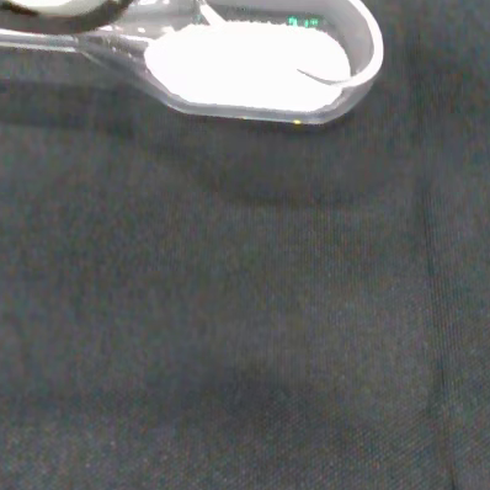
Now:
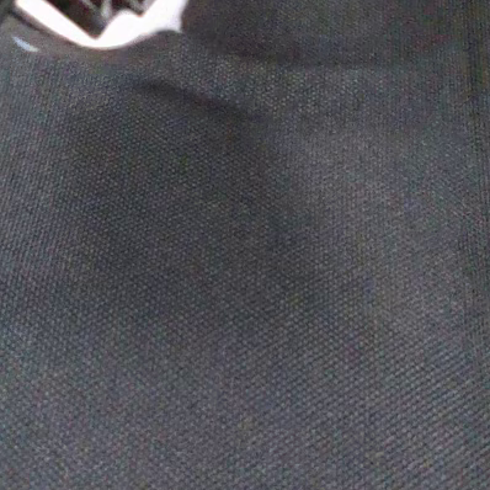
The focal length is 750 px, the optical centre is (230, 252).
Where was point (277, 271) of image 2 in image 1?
[280, 381]
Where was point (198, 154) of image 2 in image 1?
[216, 286]
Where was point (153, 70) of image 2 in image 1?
[177, 217]
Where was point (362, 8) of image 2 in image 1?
[338, 155]
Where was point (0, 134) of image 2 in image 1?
[63, 277]
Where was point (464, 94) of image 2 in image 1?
[419, 226]
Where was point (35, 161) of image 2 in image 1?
[91, 298]
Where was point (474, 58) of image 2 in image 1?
[426, 195]
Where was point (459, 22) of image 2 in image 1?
[414, 165]
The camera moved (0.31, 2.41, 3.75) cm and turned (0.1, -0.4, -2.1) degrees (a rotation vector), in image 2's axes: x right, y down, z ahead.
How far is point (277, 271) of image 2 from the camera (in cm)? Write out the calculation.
Match in image 1: (280, 381)
Lens distortion: small
Corrected for the turn = (280, 381) rotated by (-0.1, 0.4, 2.1) degrees = (280, 384)
Parallax in y = 384 − 271 = 113 px
Pixels from centre = 384 − 252 = 132 px
Depth = (focal length × move down − pixels from centre × move ahead) / parallax = (750 × 2.41 − 132 × 3.75) / 113 = (1807.5 − 495) / 113 = 1312.5 / 113 = 11.6 cm
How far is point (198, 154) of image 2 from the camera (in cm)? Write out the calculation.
Match in image 1: (216, 286)
Lens distortion: small
Corrected for the turn = (216, 286) rotated by (-0.1, 0.4, 2.1) degrees = (220, 287)
Parallax in y = 287 − 154 = 133 px
Pixels from centre = 287 − 252 = 35 px
Depth = (focal length × move down − pixels from centre × move ahead) / parallax = (750 × 2.41 − 35 × 3.75) / 133 = (1807.5 − 131.25) / 133 = 1676.25 / 133 = 12.6 cm
